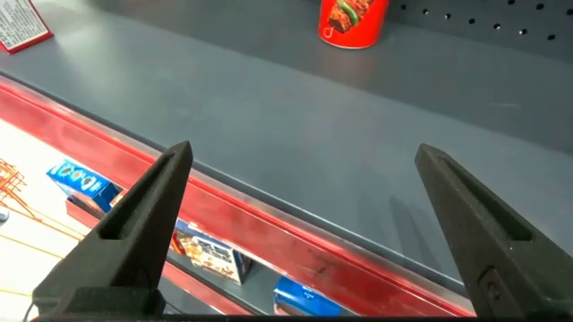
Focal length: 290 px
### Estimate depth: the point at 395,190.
6.7 inches.

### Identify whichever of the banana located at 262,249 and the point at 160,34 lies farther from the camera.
I can't answer that: there isn't a banana in the photo.

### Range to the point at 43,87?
9.0 inches.

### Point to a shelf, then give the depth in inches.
340,106, 8.3 inches

